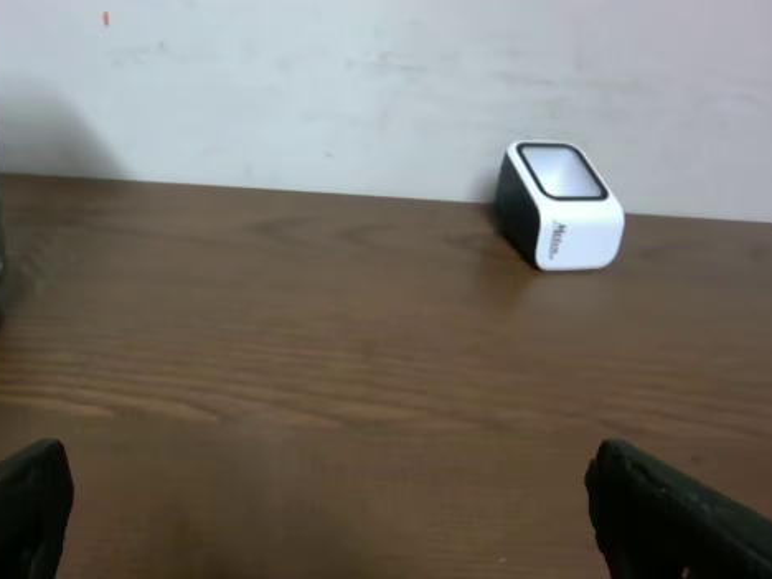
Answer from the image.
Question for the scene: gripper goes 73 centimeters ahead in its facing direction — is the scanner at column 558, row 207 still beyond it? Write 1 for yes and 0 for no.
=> 0
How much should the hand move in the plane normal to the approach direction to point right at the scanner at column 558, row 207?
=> 0.207 meters to the right, then 0.076 meters down
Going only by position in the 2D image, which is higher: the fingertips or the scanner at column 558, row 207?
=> the scanner at column 558, row 207
